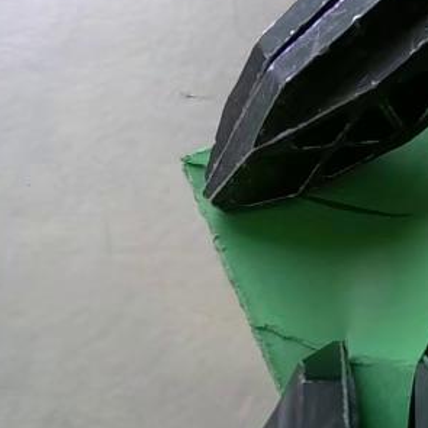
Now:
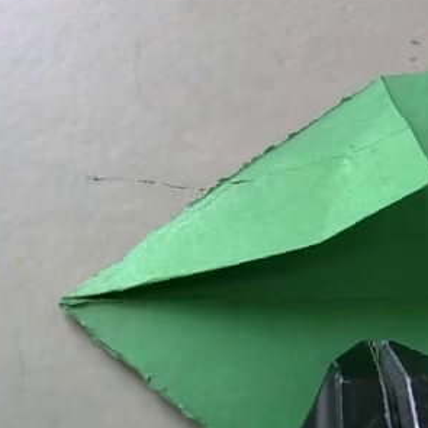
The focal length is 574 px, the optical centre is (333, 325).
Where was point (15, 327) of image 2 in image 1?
[107, 212]
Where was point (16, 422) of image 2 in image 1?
[100, 289]
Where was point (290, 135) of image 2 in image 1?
moved
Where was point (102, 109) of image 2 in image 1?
[200, 35]
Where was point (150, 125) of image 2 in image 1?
[241, 53]
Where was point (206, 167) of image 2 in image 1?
hidden
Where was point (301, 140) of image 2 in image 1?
moved
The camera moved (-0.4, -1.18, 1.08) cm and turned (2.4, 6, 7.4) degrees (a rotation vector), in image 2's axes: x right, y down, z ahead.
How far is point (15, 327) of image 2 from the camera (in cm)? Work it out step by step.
In image 1: (107, 212)
Lens distortion: small
Corrected for the turn = (107, 212) rotated by (-2.4, -6, -7.4) degrees = (24, 267)
Parallax in y = 267 - 327 = -60 px
Pixels from centre = 267 - 325 = -58 px
Depth = (focal length · move down - pixels from centre · move ahead) / parallax = (574 · (-1.18) - (-58) · 1.08) / (-60) = (-677.32 - (-62.64)) / (-60) = -614.68 / (-60) = 10.2 cm
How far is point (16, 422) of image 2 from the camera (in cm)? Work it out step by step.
In image 1: (100, 289)
Lens distortion: small
Corrected for the turn = (100, 289) rotated by (-2.4, -6, -7.4) degrees = (26, 348)
Parallax in y = 348 - 422 = -74 px
Pixels from centre = 348 - 325 = 23 px
Depth = (focal length · move down - pixels from centre · move ahead) / parallax = (574 · (-1.18) - 23 · 1.08) / (-74) = (-677.32 - 24.84) / (-74) = -702.16 / (-74) = 9.5 cm
